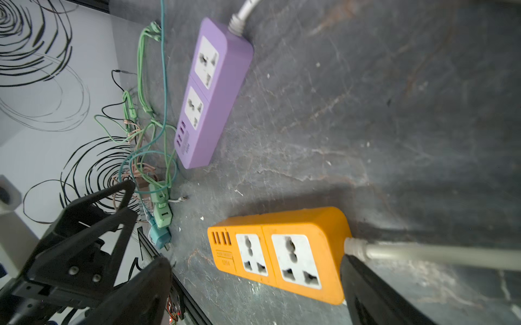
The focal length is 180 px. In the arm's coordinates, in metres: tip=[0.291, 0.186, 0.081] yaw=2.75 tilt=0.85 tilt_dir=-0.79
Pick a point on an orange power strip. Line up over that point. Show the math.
Orange power strip: pixel (283, 249)
Spot straight below the gripper: (298, 232)
Gap right in the picture ≈ -0.013 m
Gap up in the picture ≈ -0.019 m
Picture right, in the arm's axes = (cos(yaw), sin(yaw)) = (cos(2.75), sin(2.75)) = (-0.924, 0.382)
Picture up, in the arm's axes = (-sin(yaw), cos(yaw)) = (-0.382, -0.924)
Move = gap right × picture right + gap up × picture up = -0.013 × (-0.924, 0.382) + (-0.019) × (-0.382, -0.924) = (0.019, 0.013) m
Target = tip + move = (0.291, 0.186) + (0.019, 0.013) = (0.310, 0.199) m
Length of the move = √(0.019² + 0.013²) = 0.023 m
Lined up before moving (within 0.02 m)? 0.023 ≥ 0.02, so no
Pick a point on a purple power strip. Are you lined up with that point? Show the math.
Purple power strip: pixel (223, 55)
Spot straight below the gripper: (298, 232)
Gap right in the picture ≈ -0.078 m
Gap up in the picture ≈ 0.123 m
Picture right, in the arm's axes = (cos(yaw), sin(yaw)) = (cos(2.75), sin(2.75)) = (-0.924, 0.382)
Picture up, in the arm's axes = (-sin(yaw), cos(yaw)) = (-0.382, -0.924)
Move = gap right × picture right + gap up × picture up = -0.078 × (-0.924, 0.382) + 0.123 × (-0.382, -0.924) = (0.025, -0.143) m
Target = tip + move = (0.291, 0.186) + (0.025, -0.143) = (0.316, 0.043) m
Length of the move = √(0.025² + (-0.143)²) = 0.145 m
Lined up (within 0.02 m)? 0.145 ≥ 0.02, so no
